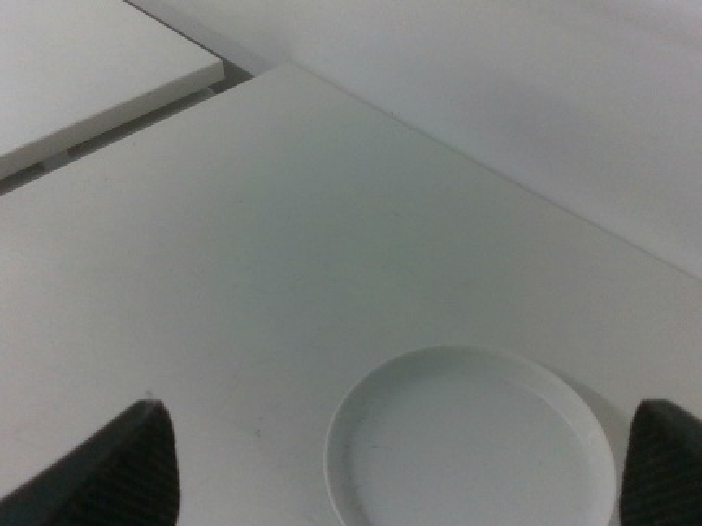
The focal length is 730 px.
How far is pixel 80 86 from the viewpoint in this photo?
837mm

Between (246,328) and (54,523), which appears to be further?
(246,328)

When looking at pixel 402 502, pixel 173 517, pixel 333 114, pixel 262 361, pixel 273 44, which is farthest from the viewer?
pixel 273 44

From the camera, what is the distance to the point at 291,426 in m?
0.523

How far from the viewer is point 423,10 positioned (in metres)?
0.698

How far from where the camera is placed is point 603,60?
582 millimetres

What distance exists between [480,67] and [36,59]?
20.96 inches

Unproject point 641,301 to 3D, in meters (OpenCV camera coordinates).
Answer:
(0.236, 0.031, 0.596)

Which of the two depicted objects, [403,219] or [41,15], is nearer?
[403,219]

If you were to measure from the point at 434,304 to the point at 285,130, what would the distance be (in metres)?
0.278

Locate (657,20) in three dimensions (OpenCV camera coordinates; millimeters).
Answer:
(224, -178, 536)

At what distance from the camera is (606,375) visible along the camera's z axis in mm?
546

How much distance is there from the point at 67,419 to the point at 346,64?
0.491 metres

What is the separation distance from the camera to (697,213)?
58.6 cm

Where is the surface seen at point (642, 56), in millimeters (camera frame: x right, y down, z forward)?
(222, -158, 557)

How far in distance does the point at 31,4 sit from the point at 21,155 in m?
0.323

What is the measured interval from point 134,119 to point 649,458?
31.89 inches

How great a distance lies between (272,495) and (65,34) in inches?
26.98

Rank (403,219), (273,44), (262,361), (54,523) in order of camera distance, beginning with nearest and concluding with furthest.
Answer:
(54,523) → (262,361) → (403,219) → (273,44)

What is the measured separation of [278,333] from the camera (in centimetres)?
58.0

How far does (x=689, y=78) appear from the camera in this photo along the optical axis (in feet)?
1.766

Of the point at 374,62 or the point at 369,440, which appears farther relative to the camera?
the point at 374,62

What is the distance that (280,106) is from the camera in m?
0.801
